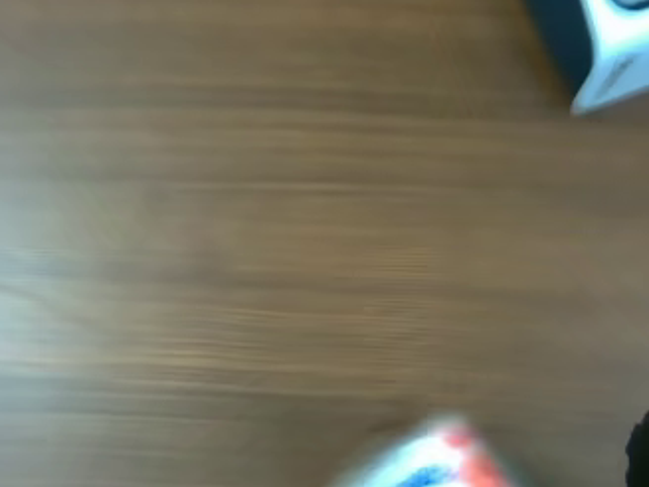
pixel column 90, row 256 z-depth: 334 millimeters
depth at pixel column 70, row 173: 343 millimeters
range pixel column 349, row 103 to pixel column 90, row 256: 163 millimeters
